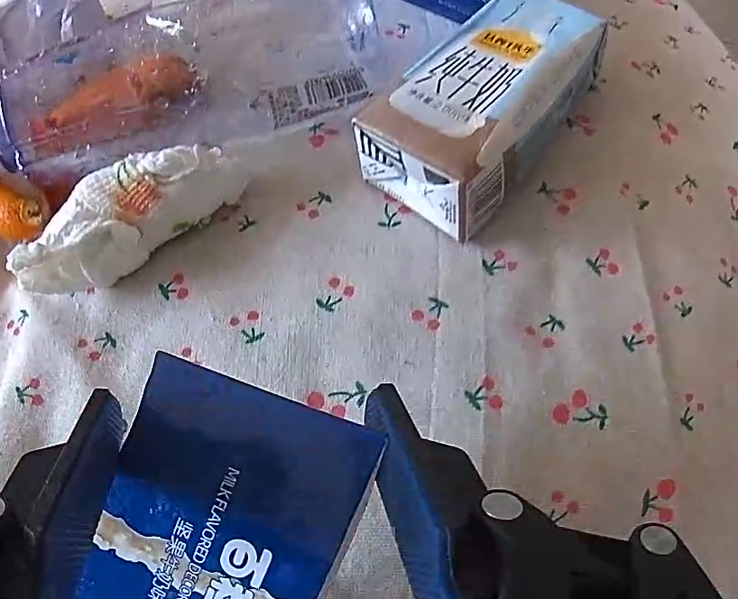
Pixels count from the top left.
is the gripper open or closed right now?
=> it's partly open, with a dark blue box between its jaws.
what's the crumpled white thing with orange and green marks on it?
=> it looks like a wadded-up cloth or tissue.
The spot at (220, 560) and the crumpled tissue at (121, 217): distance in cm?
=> 12.8 cm
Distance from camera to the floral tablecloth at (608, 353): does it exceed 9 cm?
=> Yes
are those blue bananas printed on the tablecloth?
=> no, they're red cherries with green leaves
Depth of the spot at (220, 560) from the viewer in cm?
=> 10.0 cm
